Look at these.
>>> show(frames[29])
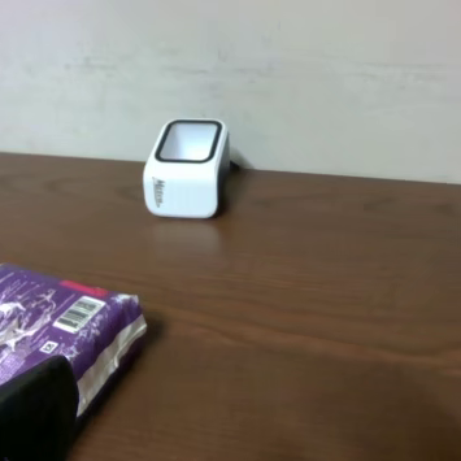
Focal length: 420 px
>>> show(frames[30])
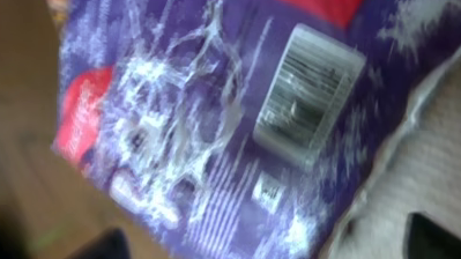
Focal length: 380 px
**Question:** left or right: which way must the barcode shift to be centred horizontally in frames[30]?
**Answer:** left

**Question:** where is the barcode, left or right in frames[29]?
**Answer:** left

